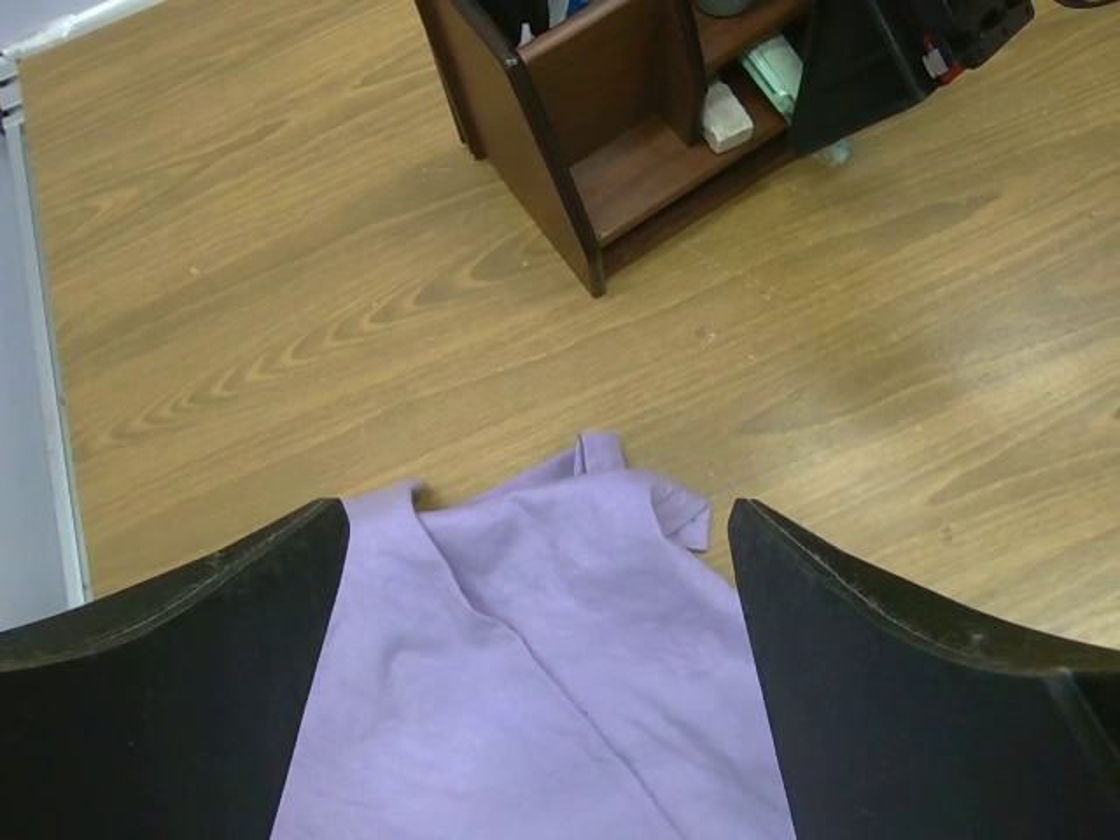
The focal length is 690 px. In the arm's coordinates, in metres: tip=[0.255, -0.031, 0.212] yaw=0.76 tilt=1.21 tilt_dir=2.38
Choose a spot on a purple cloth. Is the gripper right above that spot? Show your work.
Purple cloth: pixel (534, 674)
Spot straight below the gripper: (601, 593)
Gap right in the picture ≈ -0.033 m
Gap up in the picture ≈ -0.035 m
Picture right, in the arm's axes = (cos(yaw), sin(yaw)) = (cos(0.76), sin(0.76)) = (0.725, 0.689)
Picture up, in the arm's axes = (-sin(yaw), cos(yaw)) = (-0.689, 0.725)
Move = gap right × picture right + gap up × picture up = -0.033 × (0.725, 0.689) + (-0.035) × (-0.689, 0.725) = (0.000, -0.048) m
Target = tip + move = (0.255, -0.031) + (0.000, -0.048) = (0.255, -0.079) m
Distance to move = √(0.000² + (-0.048)²) = 0.048 m
Lined up (within 0.02 m)? 0.048 ≥ 0.02, so no
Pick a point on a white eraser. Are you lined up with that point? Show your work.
White eraser: pixel (728, 126)
Spot straight below the gripper: (601, 593)
Gap right in the picture ≈ 0.070 m
Gap up in the picture ≈ 0.218 m
Picture right, in the arm's axes = (cos(yaw), sin(yaw)) = (cos(0.76), sin(0.76)) = (0.725, 0.689)
Picture up, in the arm's axes = (-sin(yaw), cos(yaw)) = (-0.689, 0.725)
Move = gap right × picture right + gap up × picture up = 0.070 × (0.725, 0.689) + 0.218 × (-0.689, 0.725) = (-0.099, 0.206) m
Target = tip + move = (0.255, -0.031) + (-0.099, 0.206) = (0.156, 0.175) m
Distance to move = √((-0.099)² + 0.206²) = 0.229 m
Lined up (within 0.02 m)? 0.229 ≥ 0.02, so no
